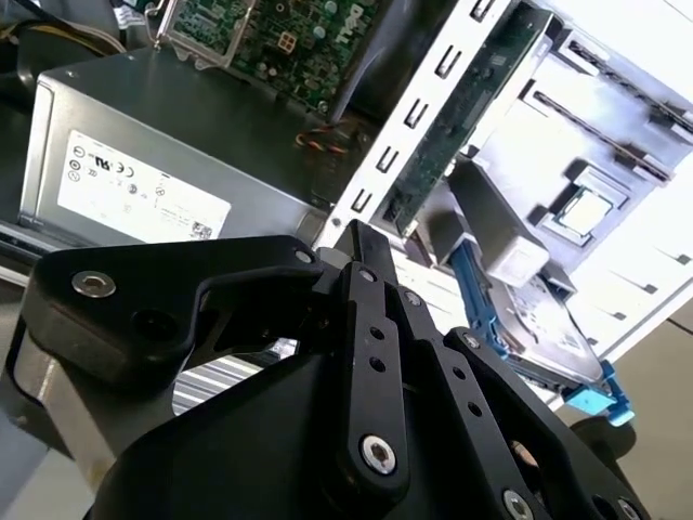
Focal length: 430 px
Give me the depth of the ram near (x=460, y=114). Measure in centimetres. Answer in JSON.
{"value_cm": 28.5}
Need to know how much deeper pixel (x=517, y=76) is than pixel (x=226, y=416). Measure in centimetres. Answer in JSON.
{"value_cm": 18.5}
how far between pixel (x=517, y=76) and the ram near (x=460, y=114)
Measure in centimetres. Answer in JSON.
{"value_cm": 4.4}
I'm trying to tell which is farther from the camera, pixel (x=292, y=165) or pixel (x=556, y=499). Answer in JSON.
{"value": "pixel (x=292, y=165)"}
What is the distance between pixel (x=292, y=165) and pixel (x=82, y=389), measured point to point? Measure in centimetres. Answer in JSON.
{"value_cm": 19.0}
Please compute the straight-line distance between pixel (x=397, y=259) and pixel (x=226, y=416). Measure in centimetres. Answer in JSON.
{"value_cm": 35.0}
